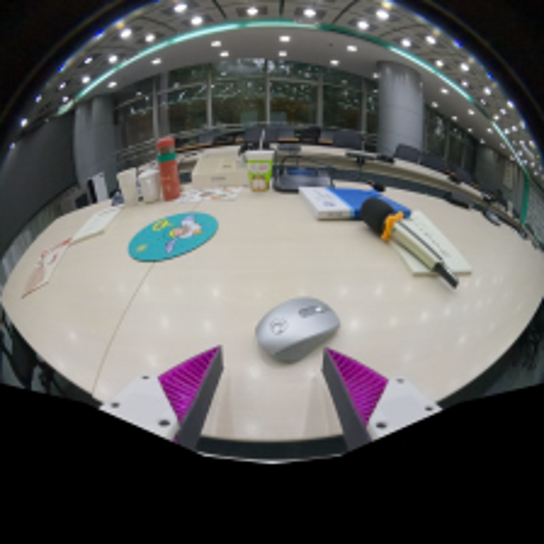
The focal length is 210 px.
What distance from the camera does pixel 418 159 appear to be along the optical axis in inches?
99.58

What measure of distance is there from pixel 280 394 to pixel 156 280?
263mm

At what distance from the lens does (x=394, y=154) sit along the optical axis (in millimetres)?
2754

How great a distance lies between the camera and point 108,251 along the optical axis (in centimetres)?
39.9

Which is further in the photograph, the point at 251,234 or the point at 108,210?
the point at 108,210

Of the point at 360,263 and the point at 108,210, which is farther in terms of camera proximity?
the point at 108,210

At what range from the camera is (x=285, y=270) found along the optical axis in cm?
33.6

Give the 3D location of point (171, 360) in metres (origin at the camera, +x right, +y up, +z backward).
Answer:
(-0.115, -0.102, -0.207)

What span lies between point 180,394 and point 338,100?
597.8 centimetres

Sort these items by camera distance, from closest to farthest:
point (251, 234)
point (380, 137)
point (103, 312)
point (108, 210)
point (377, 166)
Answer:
point (103, 312) → point (251, 234) → point (108, 210) → point (377, 166) → point (380, 137)

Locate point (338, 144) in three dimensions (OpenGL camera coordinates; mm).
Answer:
(1039, 1985, -2779)

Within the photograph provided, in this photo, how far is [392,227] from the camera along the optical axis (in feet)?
1.24

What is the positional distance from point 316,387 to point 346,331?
0.271 ft

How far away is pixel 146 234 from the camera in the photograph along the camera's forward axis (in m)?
0.45

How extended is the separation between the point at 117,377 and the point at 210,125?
17.527ft

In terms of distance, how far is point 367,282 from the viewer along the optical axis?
312 millimetres

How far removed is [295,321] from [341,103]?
587.7 centimetres

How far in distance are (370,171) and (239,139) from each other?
2003 millimetres

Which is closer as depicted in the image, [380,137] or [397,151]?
[397,151]

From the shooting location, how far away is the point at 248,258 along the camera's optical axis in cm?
36.4

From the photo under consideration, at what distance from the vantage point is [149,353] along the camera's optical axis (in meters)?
0.21

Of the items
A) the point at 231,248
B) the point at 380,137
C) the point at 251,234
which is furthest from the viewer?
the point at 380,137

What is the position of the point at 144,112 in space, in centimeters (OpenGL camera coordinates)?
(-309.3, 383.0, -322.5)
